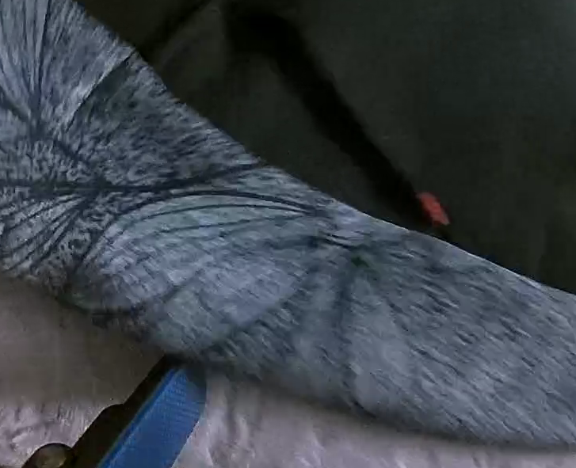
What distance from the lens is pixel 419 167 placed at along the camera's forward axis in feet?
0.399

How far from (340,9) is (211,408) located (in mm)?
106

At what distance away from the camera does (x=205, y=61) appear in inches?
4.29

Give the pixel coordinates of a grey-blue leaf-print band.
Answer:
(165, 211)

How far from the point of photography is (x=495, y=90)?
0.416ft

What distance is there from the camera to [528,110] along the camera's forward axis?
13.0 centimetres

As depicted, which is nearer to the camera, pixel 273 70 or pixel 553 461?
pixel 273 70

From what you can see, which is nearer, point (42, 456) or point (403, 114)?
point (42, 456)

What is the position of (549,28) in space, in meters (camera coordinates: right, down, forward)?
(0.081, -0.067, 0.131)

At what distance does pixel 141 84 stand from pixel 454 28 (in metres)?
0.085

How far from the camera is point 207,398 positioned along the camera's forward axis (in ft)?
0.390

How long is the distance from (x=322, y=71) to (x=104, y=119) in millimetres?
54

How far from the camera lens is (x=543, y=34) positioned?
0.427 feet

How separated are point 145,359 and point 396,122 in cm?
8.7

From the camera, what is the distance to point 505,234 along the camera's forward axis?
126 millimetres

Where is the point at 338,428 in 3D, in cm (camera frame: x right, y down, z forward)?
(1.2, 5.3, 12.6)

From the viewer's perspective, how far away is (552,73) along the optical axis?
0.131m
